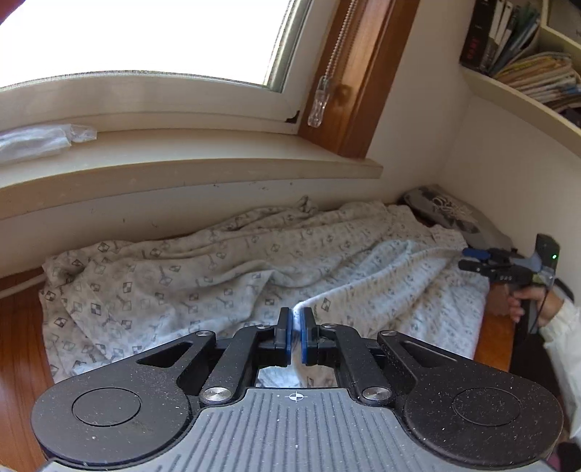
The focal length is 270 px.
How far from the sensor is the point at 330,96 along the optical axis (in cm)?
39.3

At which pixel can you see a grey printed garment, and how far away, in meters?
(454, 214), 0.655 meters

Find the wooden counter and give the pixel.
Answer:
[18,327]

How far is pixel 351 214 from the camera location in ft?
1.475

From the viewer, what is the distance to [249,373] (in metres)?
0.070

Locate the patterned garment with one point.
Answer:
(225, 276)

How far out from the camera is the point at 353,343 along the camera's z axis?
83mm

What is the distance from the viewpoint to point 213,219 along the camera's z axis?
1.096 ft

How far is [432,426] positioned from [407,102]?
583 mm

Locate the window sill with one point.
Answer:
(189, 167)

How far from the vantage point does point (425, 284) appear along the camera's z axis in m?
0.355

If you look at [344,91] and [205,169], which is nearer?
[205,169]

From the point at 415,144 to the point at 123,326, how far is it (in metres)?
0.681

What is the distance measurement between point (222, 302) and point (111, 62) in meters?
0.327

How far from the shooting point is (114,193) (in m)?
0.190

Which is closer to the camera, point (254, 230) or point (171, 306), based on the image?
point (171, 306)

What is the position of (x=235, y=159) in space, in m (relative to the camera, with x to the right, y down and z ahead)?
(-0.061, -0.087, 0.260)

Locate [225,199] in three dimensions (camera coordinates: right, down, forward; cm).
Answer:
(-8.8, -5.8, 32.8)

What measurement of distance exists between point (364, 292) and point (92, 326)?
26.8cm

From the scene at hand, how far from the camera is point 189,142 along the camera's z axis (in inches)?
10.39

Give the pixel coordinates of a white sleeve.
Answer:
[561,338]

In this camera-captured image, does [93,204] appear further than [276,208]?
No
